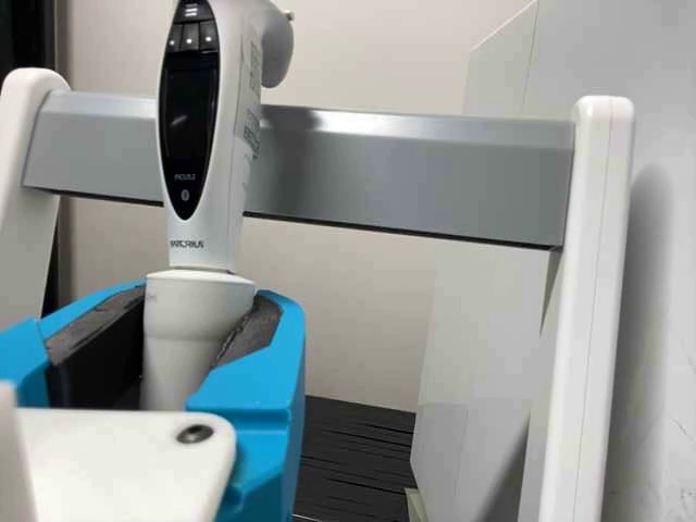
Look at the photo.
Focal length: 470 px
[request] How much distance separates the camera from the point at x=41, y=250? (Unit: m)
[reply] approx. 0.252 meters
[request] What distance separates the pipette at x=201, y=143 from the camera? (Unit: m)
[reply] approx. 0.117 meters
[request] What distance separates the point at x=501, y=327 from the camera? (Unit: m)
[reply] approx. 0.327 meters
